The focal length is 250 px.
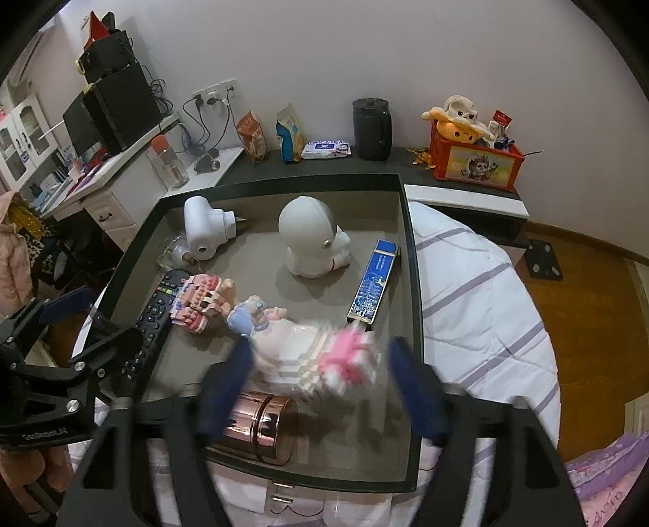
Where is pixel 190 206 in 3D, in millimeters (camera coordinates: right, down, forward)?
(-133, -74, 227)

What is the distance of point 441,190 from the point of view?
71.9cm

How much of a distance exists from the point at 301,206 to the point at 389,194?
9.2 centimetres

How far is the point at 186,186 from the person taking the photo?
91.4 centimetres

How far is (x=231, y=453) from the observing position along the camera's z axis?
0.387 feet

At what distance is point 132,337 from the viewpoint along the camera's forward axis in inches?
4.41

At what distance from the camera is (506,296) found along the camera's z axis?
0.579ft

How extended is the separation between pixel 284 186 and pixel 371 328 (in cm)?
15.3

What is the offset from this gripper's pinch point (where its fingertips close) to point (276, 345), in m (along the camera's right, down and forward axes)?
(-0.028, 0.005, 0.020)

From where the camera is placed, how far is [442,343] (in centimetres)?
16.9

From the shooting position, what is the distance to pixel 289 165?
911 millimetres

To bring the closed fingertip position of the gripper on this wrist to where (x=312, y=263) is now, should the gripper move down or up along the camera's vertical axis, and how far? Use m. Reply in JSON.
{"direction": "up", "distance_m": 0.048}

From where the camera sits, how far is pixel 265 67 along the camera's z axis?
69.7cm

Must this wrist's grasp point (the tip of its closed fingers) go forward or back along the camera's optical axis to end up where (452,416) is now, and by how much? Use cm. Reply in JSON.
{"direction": "back", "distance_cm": 6.9}

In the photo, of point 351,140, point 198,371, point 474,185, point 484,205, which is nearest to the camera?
point 198,371

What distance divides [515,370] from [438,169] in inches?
30.69

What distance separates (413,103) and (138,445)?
1073 millimetres

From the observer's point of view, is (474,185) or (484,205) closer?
(484,205)

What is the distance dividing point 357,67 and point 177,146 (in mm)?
886

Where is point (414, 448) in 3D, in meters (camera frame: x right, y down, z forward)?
(0.046, 0.082, 0.094)

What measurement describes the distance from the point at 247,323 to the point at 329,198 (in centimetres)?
13.7

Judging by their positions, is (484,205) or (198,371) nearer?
(198,371)

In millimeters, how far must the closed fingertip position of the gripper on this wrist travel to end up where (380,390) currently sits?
65

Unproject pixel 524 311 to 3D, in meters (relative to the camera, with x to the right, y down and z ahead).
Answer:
(0.181, 0.029, 0.165)

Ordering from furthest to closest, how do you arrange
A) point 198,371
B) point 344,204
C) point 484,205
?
1. point 484,205
2. point 344,204
3. point 198,371

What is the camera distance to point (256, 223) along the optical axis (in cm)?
26.2

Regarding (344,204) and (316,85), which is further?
(316,85)
